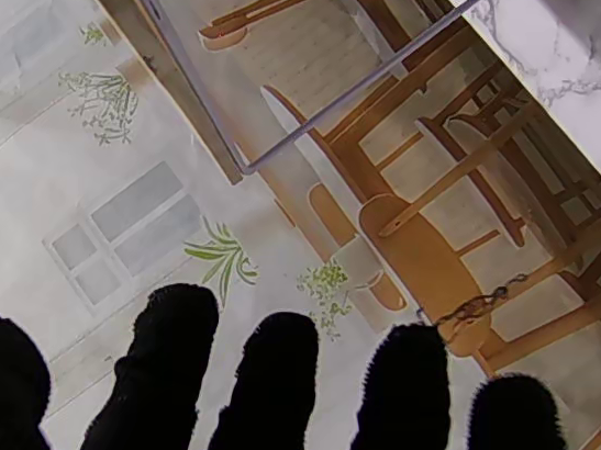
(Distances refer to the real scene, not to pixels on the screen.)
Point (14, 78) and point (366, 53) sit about 36.9 centimetres from each other.
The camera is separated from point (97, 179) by 60.1 centimetres.
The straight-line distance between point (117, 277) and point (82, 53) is 24.4 centimetres.
